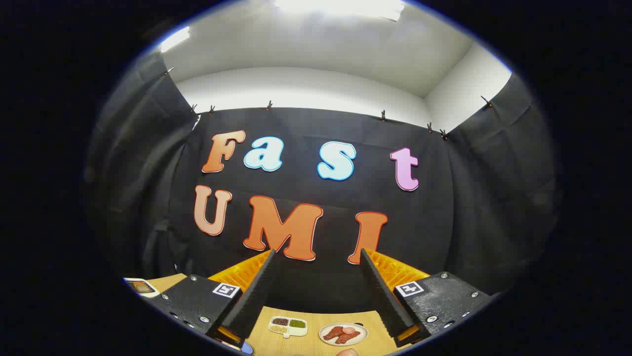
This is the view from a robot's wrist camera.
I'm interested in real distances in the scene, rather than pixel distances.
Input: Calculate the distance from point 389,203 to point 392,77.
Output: approx. 2.24 meters
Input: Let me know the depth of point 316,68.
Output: approx. 1.79 meters
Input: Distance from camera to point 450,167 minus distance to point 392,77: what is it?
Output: approx. -0.85 meters
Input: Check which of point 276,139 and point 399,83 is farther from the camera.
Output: point 399,83
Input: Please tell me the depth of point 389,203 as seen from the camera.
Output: approx. 0.76 meters
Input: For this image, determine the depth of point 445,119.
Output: approx. 1.51 meters
